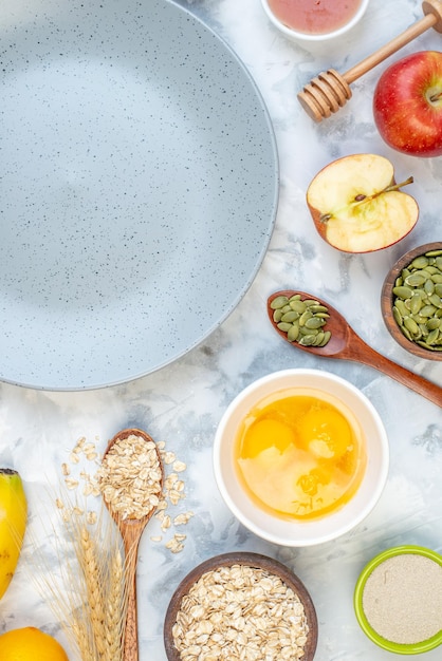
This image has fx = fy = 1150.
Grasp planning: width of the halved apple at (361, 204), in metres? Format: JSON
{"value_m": 0.075}
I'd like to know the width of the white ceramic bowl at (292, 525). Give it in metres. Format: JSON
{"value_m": 0.119}
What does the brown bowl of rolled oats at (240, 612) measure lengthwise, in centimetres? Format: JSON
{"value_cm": 10.2}
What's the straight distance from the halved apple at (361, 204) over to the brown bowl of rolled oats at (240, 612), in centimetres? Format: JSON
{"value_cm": 29.0}
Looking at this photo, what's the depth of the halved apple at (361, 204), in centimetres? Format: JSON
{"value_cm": 77.0}
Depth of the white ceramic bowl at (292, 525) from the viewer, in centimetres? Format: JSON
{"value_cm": 78.3}
